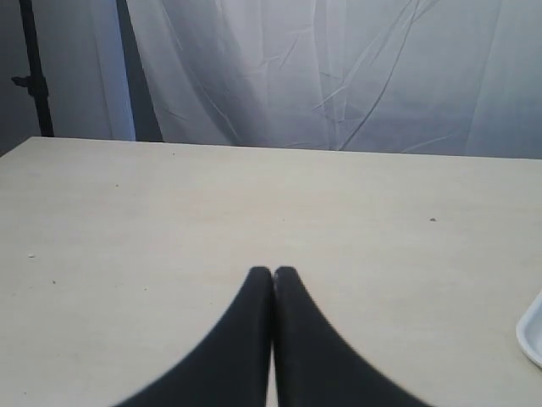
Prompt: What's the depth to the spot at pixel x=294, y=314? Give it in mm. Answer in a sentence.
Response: The spot at pixel x=294, y=314 is at a depth of 88 millimetres.

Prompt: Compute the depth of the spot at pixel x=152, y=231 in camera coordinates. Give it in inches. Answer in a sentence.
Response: The camera is separated from the spot at pixel x=152, y=231 by 18.4 inches.

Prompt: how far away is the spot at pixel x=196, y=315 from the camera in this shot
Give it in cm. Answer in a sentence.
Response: Looking through the camera, the spot at pixel x=196, y=315 is about 36.0 centimetres away.

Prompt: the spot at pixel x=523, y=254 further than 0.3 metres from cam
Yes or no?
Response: yes

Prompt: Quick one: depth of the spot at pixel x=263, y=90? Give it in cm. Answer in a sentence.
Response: From where the picture was taken, the spot at pixel x=263, y=90 is about 80.8 centimetres away.

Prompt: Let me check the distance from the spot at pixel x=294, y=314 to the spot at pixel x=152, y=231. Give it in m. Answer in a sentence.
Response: Measured point to point, the spot at pixel x=294, y=314 and the spot at pixel x=152, y=231 are 0.403 metres apart.

